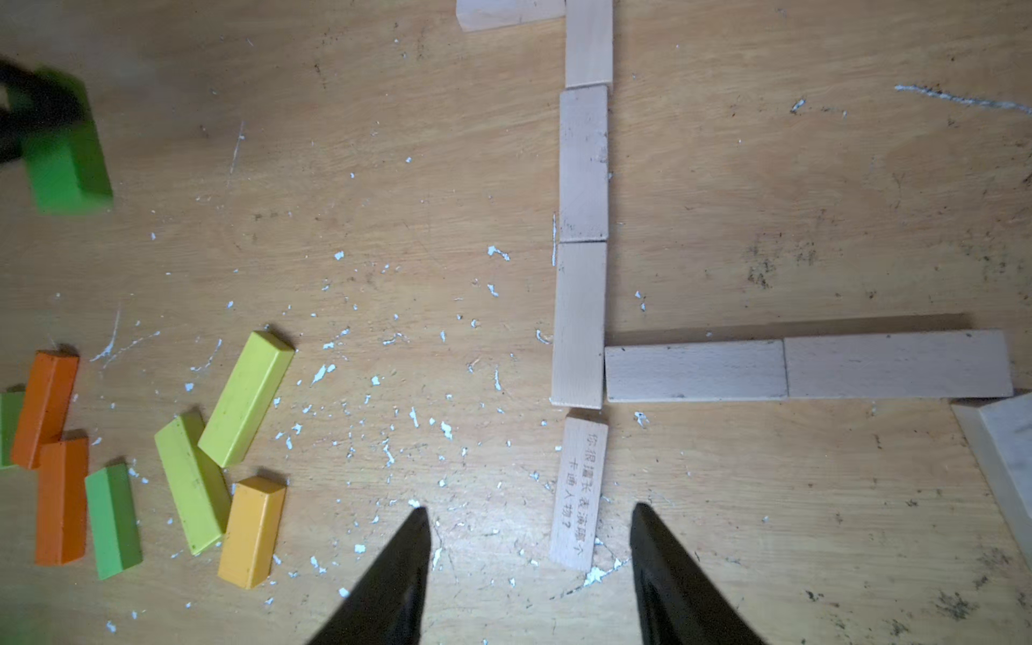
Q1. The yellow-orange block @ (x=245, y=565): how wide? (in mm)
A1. 33 mm

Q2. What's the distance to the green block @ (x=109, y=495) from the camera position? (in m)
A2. 0.28 m

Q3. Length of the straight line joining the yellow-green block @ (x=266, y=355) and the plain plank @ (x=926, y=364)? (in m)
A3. 0.38 m

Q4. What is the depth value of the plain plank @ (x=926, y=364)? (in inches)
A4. 7 in

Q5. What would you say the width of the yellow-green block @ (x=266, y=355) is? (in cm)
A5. 3 cm

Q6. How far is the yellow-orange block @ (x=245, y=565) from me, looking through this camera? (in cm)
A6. 24 cm

